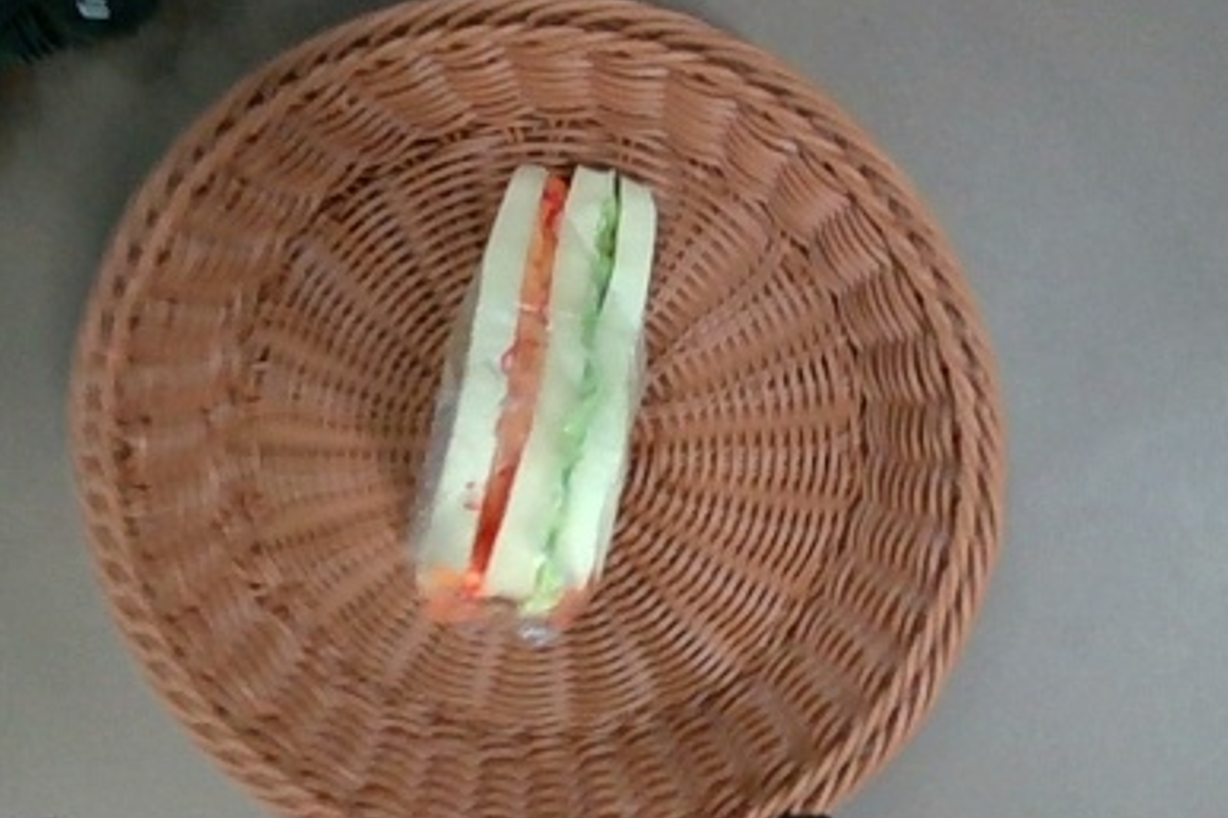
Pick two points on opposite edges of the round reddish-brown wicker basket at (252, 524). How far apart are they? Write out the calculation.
True size ≈ 29.0 cm
Edge pixels: (153, 678), (921, 206)
Size in the image = √((921 - 153)² + (678 - 206)²) = 901 px
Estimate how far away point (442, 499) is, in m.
0.321
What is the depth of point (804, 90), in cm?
35.9
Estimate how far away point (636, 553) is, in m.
0.422
